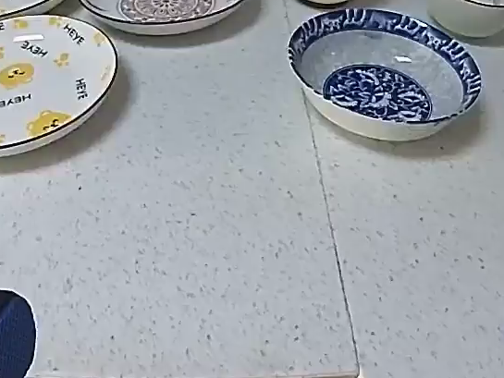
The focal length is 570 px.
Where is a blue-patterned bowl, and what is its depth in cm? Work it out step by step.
Position in the image: (384, 76)
Opposite edges: (289, 51), (477, 98)
Size in the image = sqrt((477 - 289)^2 + (98 - 51)^2) = 194 px
Real size: about 17.3 cm
Distance = focal length * real size / size in the image = 570 * 17.3 / 194 = 50.8 cm
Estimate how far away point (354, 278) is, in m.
0.38
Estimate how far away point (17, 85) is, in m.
0.50
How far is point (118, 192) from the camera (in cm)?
42.4
